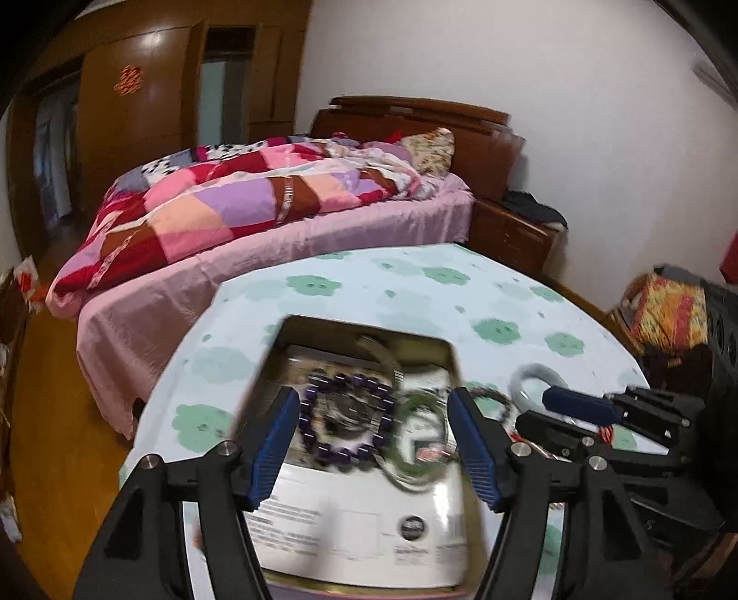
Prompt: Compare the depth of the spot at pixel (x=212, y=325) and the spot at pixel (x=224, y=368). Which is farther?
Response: The spot at pixel (x=212, y=325), it's more distant.

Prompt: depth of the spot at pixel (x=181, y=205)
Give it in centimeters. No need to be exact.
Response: Approximately 64 cm.

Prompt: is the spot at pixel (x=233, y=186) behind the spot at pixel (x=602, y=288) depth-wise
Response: No

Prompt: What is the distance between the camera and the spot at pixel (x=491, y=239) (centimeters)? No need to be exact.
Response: About 153 cm.

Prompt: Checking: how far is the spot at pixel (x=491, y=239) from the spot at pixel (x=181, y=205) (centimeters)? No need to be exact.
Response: Close to 155 cm.

